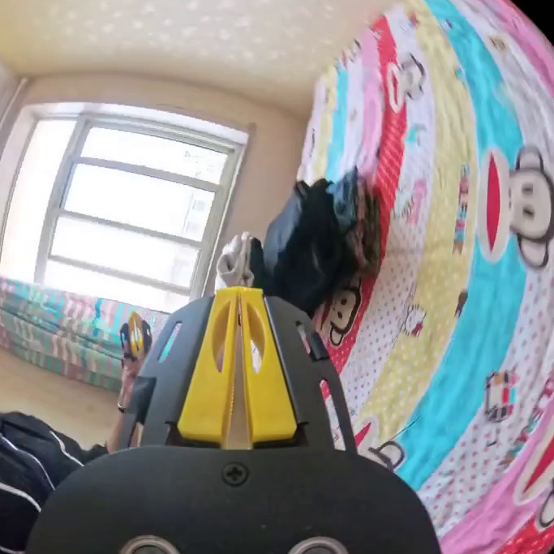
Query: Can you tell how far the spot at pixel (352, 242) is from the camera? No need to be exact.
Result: Looking through the camera, the spot at pixel (352, 242) is about 49 cm away.
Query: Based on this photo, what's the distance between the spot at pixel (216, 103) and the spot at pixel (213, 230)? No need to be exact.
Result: The spot at pixel (213, 230) lies at a distance from the spot at pixel (216, 103) of about 89 cm.
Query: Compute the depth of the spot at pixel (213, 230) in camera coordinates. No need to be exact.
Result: The spot at pixel (213, 230) lies at roughly 148 cm from the camera.
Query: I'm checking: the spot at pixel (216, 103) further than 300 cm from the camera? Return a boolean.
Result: False
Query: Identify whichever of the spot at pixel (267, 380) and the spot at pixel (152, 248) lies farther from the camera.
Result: Of the spot at pixel (267, 380) and the spot at pixel (152, 248), the one with the larger depth is the spot at pixel (152, 248).
